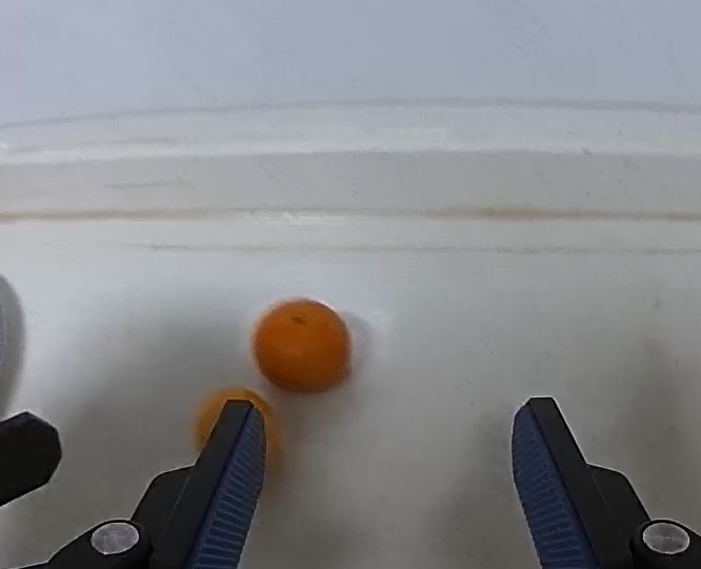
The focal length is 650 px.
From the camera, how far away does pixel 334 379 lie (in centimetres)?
27.0

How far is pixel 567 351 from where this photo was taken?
281mm

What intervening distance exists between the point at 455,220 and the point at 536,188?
48mm

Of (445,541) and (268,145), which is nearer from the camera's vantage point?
(445,541)

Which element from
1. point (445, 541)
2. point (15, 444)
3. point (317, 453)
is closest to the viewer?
point (15, 444)

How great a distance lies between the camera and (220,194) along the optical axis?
1.203 ft

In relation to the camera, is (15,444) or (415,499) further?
(415,499)

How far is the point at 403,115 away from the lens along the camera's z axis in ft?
1.091

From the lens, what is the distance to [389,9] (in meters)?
0.293

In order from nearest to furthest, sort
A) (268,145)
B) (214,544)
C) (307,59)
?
(214,544), (307,59), (268,145)

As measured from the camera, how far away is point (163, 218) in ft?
1.253

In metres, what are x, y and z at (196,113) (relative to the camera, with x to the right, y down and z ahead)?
(-0.087, -0.095, 0.349)

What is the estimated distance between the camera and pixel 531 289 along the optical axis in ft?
1.020

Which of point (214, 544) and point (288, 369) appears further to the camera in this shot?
point (288, 369)

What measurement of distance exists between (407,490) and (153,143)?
0.243 metres

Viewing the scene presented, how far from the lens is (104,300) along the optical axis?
1.100 feet

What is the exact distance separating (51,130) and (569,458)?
1.218ft

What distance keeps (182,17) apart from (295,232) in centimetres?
13.3

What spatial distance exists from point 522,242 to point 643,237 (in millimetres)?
69

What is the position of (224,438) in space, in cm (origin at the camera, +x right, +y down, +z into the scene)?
(-2.2, 2.7, 10.9)

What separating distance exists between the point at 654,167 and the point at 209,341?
24.7 centimetres

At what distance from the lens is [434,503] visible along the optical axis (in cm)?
23.5

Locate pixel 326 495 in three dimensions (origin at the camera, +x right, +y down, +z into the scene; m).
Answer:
(-0.010, 0.082, 0.242)
